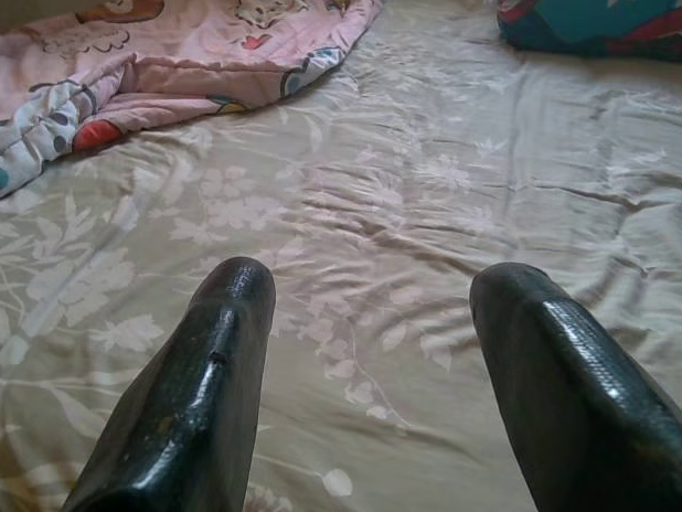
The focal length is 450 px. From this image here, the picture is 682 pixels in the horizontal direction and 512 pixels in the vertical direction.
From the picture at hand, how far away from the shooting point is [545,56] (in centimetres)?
93.7

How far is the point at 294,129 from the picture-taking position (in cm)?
70.0

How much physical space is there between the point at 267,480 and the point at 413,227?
328mm

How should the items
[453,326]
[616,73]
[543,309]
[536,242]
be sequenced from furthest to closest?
1. [616,73]
2. [536,242]
3. [453,326]
4. [543,309]

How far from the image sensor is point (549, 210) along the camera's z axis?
57.9cm

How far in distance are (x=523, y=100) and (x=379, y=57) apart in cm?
30.7

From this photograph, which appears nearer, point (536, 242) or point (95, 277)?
point (95, 277)

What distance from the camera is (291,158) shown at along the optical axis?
0.642m

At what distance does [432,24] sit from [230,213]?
807mm

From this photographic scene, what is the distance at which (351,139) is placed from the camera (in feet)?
2.255

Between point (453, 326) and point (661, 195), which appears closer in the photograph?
point (453, 326)

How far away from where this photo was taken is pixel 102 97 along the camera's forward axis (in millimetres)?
658

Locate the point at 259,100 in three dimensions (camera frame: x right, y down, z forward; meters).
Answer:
(-0.136, -0.256, 0.729)

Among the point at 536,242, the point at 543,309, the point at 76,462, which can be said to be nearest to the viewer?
the point at 543,309

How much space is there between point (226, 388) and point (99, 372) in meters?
0.387

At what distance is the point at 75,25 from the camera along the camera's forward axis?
0.910 metres

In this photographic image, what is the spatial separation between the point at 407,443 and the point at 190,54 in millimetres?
779

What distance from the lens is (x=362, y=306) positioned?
0.452m

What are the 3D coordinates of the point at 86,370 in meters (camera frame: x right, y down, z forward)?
(-0.225, 0.101, 0.386)

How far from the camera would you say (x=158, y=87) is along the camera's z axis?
0.699 metres

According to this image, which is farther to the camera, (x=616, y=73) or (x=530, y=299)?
(x=616, y=73)

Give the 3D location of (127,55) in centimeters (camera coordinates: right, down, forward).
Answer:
(-33.7, -31.5, 69.0)

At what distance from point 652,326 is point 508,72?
2.035ft
